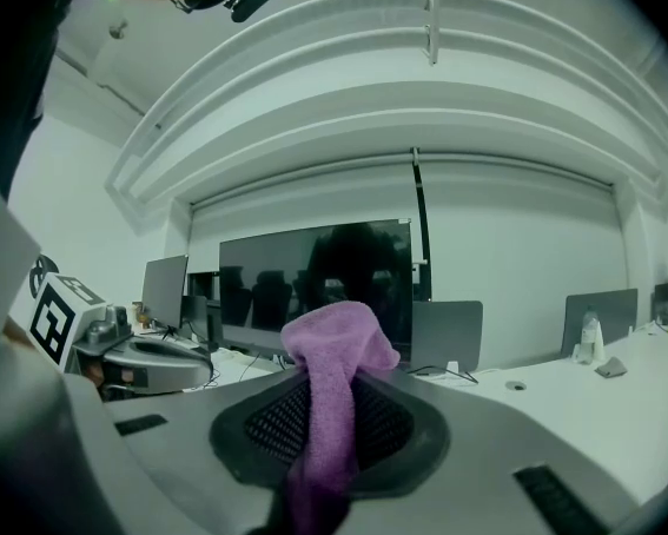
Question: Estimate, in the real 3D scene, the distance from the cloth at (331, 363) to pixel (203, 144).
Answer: 144.3 cm

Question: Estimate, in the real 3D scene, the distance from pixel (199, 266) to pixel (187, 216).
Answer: 48.0 cm

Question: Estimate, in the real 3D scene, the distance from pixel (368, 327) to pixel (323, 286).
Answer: 34.5 cm

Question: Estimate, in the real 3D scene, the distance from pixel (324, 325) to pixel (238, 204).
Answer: 130.1 cm

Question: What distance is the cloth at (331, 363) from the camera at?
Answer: 8.9 cm

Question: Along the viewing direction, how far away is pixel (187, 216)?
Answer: 124.2 cm

